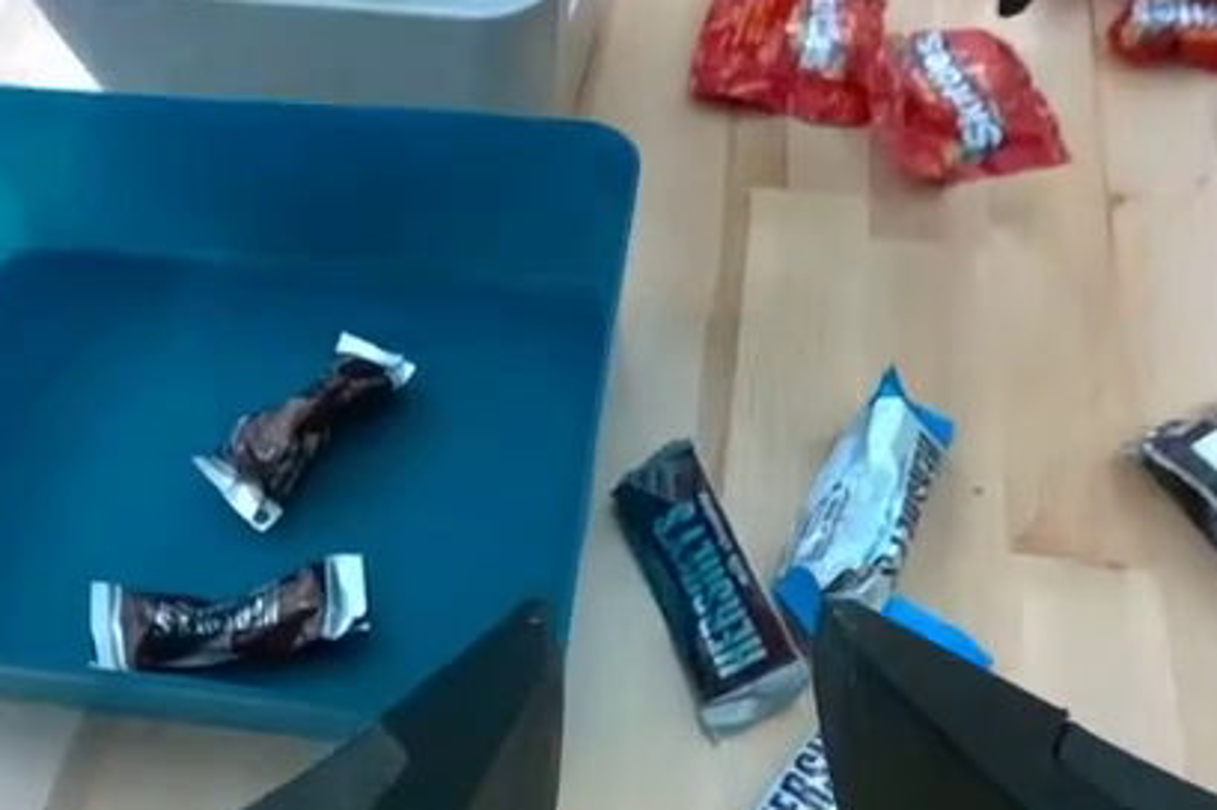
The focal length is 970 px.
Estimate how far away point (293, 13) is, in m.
0.303
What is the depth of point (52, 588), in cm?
29.4
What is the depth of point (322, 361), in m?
0.333
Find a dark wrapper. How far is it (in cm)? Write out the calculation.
Location: (736, 653)
Edge pixels: (636, 468), (765, 716)
Size in the image = √((765 - 636)² + (716 - 468)²) = 280 px
True size ≈ 8.1 cm
Distance from the camera = focal length × true size / size in the image = 970 × 8.1 / 280 = 28.1 cm
